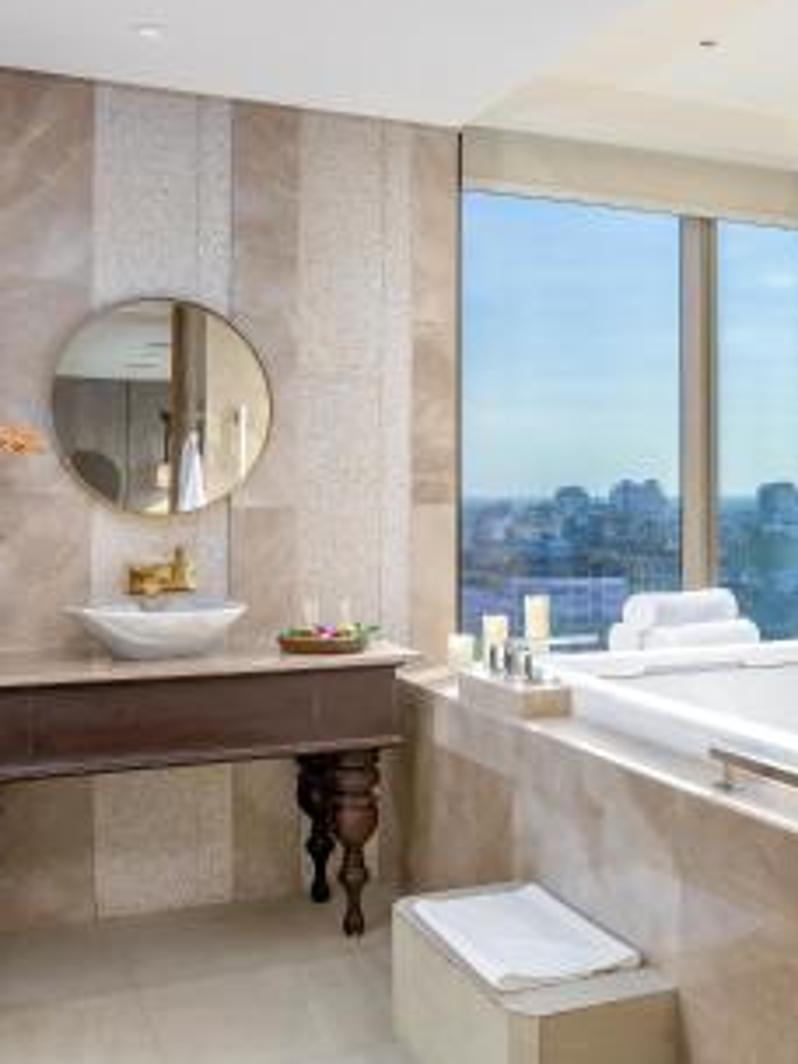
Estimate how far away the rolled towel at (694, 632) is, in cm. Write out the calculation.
Endpoints: (643, 638), (758, 629)
Physical size ≈ 35.8 cm
Size in the image = √((758 − 643)² + (638 − 629)²) = 115 px
Focal length ≈ 1320 px
Depth = focal length × physical size / size in the image = 1320 × 35.8 / 115 = 410.9 cm
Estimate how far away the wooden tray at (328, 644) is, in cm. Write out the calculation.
Endpoints: (278, 645), (368, 645)
Physical size ≈ 25.3 cm
Size in the image = 368 − 278 = 90 px
Depth = focal length × physical size / size in the image = 1320 × 25.3 / 90 = 371.1 cm
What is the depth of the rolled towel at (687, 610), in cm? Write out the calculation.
Endpoints: (621, 612), (738, 604)
Physical size ≈ 37.0 cm
Size in the image = √((738 − 621)² + (612 − 604)²) = 117 px
Depth = focal length × physical size / size in the image = 1320 × 37.0 / 117 = 417.4 cm
